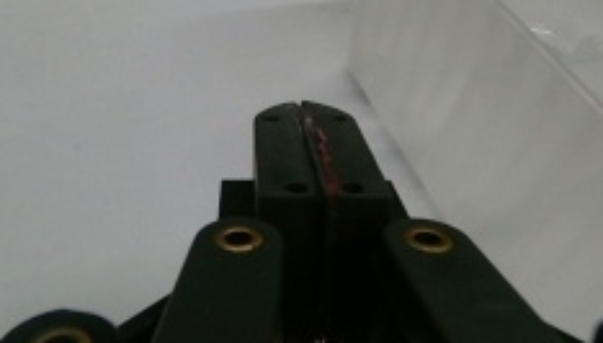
In this photo, of the spot at pixel (37, 73) and the spot at pixel (318, 210), the one closer to the camera is the spot at pixel (318, 210).
Looking through the camera, the bin wall located at (470, 81) is about 7.8 inches away.
The distance between the lens and the spot at pixel (176, 272) is 7.7 inches.
The depth of the spot at pixel (496, 246) is 8.4 inches.
The spot at pixel (568, 104) lies at roughly 6.5 inches from the camera.
In this photo, of the spot at pixel (529, 223) and the spot at pixel (60, 50), the one closer to the camera is the spot at pixel (529, 223).
